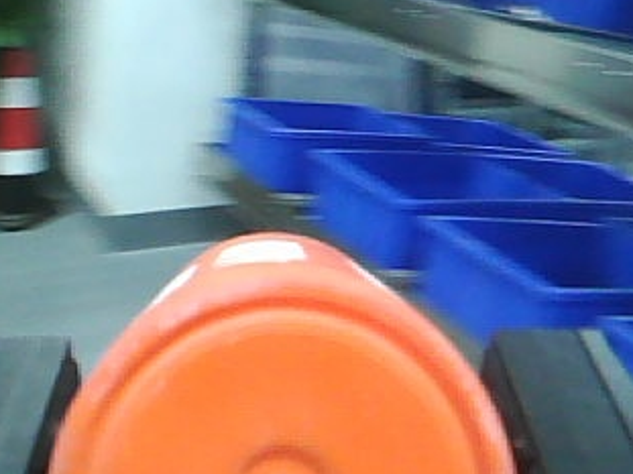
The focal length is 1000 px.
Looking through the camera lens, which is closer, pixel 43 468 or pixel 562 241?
pixel 43 468

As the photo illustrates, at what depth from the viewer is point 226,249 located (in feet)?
0.39

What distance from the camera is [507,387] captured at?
10.2cm

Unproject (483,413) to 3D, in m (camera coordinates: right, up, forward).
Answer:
(0.015, -0.016, 0.096)

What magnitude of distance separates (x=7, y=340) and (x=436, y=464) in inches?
1.87

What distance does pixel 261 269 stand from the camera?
0.333 ft

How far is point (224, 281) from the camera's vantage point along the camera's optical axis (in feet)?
0.33

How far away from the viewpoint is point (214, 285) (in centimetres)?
10.1

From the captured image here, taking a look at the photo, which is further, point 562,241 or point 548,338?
point 562,241

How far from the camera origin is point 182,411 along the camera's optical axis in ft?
0.31

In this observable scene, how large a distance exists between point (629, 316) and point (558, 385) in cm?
108.1

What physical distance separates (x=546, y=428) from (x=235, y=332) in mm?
30

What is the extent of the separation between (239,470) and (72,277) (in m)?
2.24

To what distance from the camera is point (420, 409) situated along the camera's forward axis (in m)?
0.10

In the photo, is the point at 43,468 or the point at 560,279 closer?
the point at 43,468

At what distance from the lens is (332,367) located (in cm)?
9.6

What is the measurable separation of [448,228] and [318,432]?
1.09m

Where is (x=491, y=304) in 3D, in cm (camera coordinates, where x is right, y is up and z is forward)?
(19.3, -7.3, 114.3)

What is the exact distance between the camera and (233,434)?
0.311ft

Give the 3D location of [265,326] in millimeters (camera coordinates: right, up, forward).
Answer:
(-5, -8, 96)
